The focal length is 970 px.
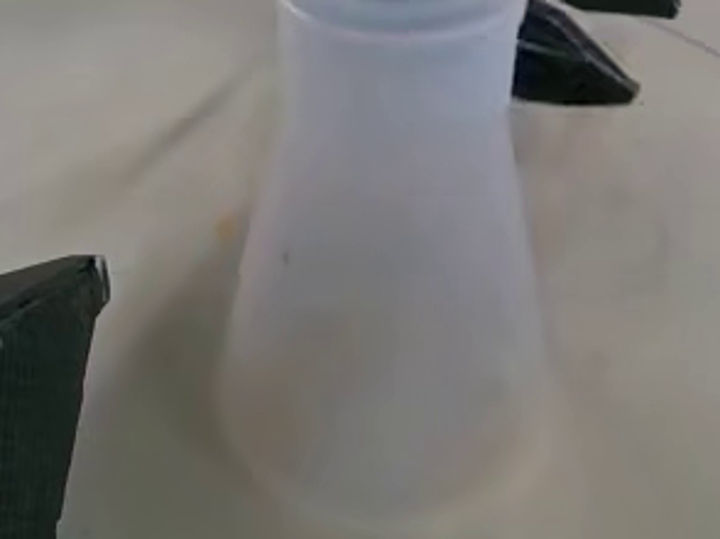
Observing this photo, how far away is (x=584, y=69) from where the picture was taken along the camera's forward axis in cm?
28.4

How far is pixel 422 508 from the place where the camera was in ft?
0.779

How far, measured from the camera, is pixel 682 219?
0.314 m

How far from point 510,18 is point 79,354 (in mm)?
108

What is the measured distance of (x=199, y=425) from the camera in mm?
253

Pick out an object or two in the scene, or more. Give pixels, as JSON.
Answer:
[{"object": "translucent colourless plastic bottle", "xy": [385, 238]}]

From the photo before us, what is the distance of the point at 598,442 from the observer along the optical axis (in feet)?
0.822

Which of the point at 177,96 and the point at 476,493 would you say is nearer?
the point at 476,493

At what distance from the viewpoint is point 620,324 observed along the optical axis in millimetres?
278

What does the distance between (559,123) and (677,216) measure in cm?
6.1

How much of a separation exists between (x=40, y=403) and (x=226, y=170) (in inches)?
9.91

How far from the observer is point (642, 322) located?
0.917 ft

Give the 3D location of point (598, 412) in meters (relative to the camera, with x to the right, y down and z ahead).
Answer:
(0.064, 0.038, 0.257)

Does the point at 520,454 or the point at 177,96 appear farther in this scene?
the point at 177,96

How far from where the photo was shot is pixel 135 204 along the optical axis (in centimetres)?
31.9

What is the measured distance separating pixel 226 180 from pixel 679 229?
5.98 inches

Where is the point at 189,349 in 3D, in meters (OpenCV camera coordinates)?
(-0.047, 0.022, 0.271)
